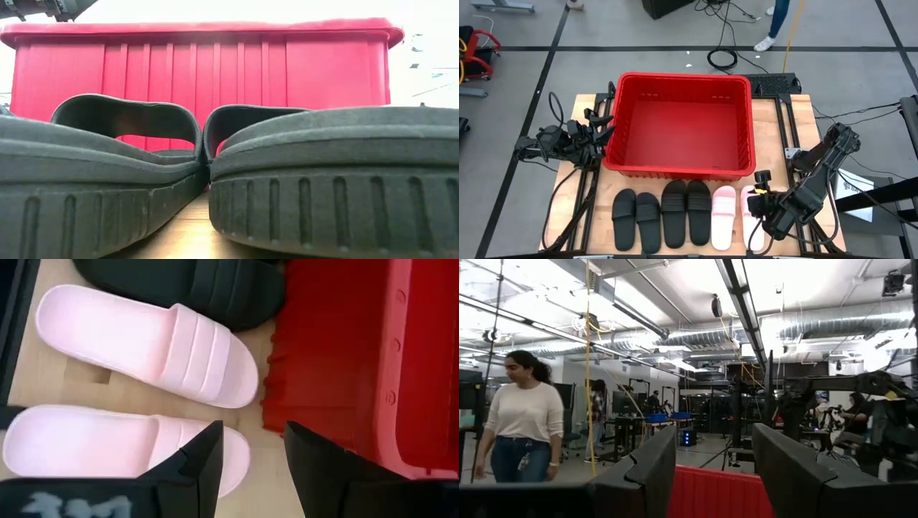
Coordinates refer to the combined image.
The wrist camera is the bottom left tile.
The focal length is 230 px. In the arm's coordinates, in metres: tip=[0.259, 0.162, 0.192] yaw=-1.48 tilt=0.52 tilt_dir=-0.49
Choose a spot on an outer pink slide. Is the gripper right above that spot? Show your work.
Outer pink slide: pixel (85, 442)
Where the gripper would land: (192, 414)
Offset right in the picture ≈ -0.121 m
Offset up in the picture ≈ -0.030 m
Picture right, in the arm's axes = (cos(yaw), sin(yaw)) = (cos(-1.48), sin(-1.48)) = (0.091, -0.996)
Picture up, in the arm's axes = (-sin(yaw), cos(yaw)) = (0.996, 0.091)
Move = offset right × picture right + offset up × picture up = -0.121 × (0.091, -0.996) + (-0.030) × (0.996, 0.091) = (-0.041, 0.118) m
Goal = tip + move = (0.259, 0.162) + (-0.041, 0.118) = (0.218, 0.280) m
Length of the move = √((-0.041)² + 0.118²) = 0.125 m
Lined up (within 0.02 m)? 0.125 ≥ 0.02, so no
